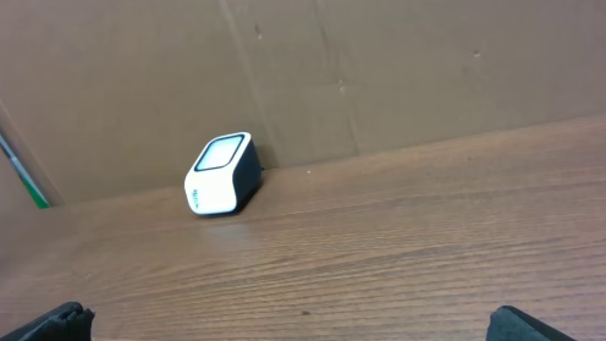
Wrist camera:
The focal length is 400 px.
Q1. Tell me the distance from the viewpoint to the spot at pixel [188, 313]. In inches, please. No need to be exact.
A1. The spot at pixel [188, 313] sits about 16 inches away.

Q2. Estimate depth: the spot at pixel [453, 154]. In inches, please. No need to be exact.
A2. The camera is 21 inches from the spot at pixel [453, 154].

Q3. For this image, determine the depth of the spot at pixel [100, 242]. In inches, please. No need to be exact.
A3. Its depth is about 26 inches.

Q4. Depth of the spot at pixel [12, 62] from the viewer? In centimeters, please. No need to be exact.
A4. 82 centimeters from the camera.

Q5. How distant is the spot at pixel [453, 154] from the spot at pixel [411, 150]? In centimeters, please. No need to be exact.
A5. About 7 centimeters apart.

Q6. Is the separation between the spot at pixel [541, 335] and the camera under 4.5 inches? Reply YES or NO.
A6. YES

